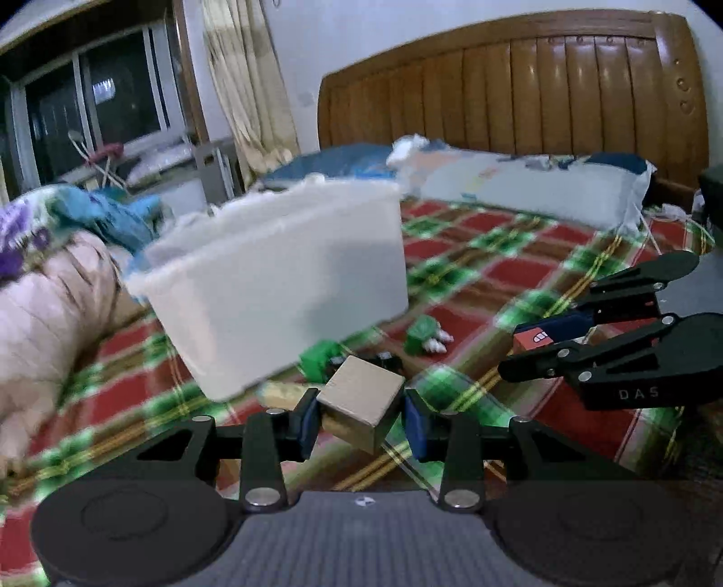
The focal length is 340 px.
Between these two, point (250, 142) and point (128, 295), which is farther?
point (250, 142)

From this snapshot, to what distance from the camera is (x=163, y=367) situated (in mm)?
360

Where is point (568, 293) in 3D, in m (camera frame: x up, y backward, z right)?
(0.032, -0.326, 0.233)

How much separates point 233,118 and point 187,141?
576 millimetres

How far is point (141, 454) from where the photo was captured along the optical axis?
6.7 centimetres

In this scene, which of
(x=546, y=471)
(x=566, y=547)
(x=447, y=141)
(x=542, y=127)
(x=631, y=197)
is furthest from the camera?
(x=447, y=141)

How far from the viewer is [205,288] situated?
9.54 inches

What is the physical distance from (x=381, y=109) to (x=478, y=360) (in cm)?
131.3

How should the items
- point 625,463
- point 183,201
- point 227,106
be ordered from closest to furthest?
point 625,463
point 227,106
point 183,201

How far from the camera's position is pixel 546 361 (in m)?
0.168

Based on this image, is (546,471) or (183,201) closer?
(546,471)

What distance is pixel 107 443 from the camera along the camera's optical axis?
9.90 inches

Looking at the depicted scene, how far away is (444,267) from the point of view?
1.448ft

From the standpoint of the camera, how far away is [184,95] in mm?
1923

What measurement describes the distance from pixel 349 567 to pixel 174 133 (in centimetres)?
287.4

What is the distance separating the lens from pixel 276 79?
176.7cm

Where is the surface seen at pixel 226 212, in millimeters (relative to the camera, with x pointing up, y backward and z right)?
(133, -374, -164)

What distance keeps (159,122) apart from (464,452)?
9.686ft

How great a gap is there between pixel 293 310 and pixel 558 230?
0.457 m

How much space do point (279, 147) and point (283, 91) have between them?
51.6cm

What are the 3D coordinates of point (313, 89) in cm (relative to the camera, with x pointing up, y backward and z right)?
(136.2, -161.9, -27.7)

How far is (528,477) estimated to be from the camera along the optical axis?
6.3 cm

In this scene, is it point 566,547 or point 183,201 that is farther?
point 183,201
